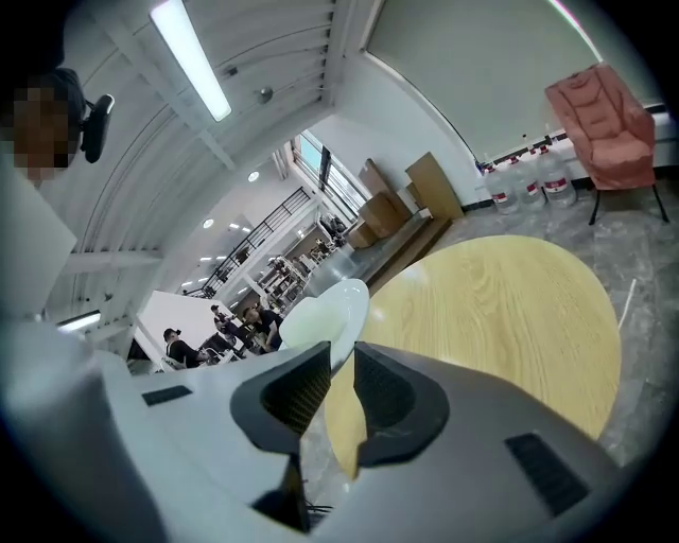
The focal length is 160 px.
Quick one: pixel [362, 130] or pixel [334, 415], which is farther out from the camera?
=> pixel [362, 130]
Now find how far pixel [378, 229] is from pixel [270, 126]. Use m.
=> 2.42
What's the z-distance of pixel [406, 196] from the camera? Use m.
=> 2.48
